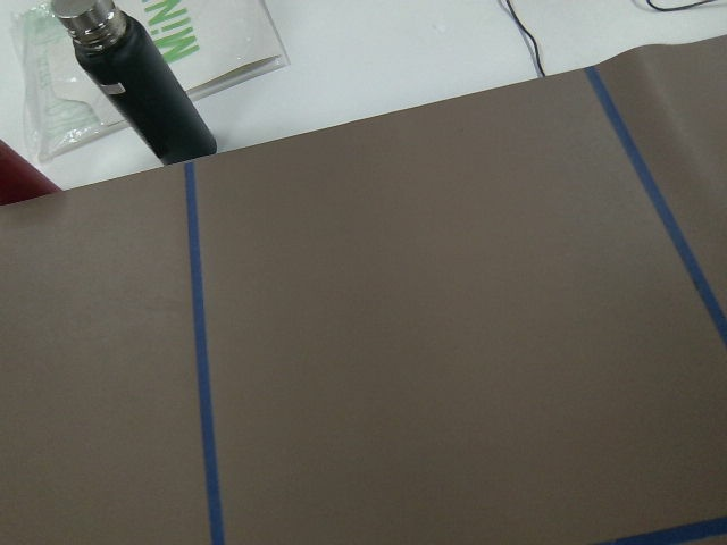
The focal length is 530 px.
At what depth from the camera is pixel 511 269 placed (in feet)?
1.421

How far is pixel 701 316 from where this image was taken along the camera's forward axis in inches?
15.69

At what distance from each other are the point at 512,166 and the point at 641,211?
0.112 meters

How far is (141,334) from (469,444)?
28.6 centimetres

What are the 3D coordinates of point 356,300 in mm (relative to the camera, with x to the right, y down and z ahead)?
(-7, 21, 441)

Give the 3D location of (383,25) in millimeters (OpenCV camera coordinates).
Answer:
(25, -329, 695)

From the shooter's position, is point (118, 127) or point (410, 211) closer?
point (410, 211)

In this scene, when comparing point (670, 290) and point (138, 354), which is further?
point (138, 354)

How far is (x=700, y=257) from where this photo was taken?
41.8 centimetres

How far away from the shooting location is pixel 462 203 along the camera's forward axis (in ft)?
1.519

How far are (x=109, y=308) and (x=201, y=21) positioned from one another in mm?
457

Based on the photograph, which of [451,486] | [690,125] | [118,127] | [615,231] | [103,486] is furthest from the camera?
[118,127]

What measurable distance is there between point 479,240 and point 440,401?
140 mm

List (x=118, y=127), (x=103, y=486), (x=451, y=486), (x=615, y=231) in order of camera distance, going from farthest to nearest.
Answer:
(x=118, y=127) → (x=615, y=231) → (x=103, y=486) → (x=451, y=486)

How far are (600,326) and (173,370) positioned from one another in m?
0.343

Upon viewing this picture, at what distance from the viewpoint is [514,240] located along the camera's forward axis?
44.3cm

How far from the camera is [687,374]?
384 millimetres

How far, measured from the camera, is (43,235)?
1.669ft

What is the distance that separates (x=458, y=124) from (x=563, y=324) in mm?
211

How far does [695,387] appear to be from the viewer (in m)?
0.379

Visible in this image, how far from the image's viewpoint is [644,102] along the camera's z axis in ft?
1.573

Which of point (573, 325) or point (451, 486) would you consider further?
point (573, 325)

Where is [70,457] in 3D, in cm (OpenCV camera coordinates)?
(-23.4, 14.5, 42.0)
